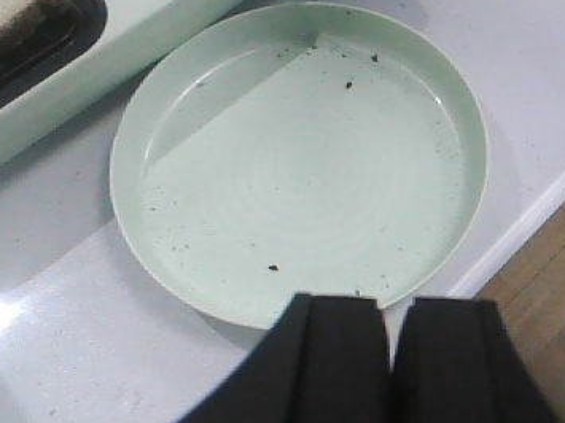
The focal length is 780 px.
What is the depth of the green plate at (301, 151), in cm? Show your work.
Real span ≈ 18.4 cm
Opposite edges: (112, 194), (484, 129)
Span in pixels = √((484 − 112)² + (194 − 129)²) = 378 px
Depth = focal length × real span ÷ span in pixels = 780 × 18.4 ÷ 378 = 38.0 cm
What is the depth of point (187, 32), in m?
0.41
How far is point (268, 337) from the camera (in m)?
0.10
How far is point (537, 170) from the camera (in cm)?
40.0
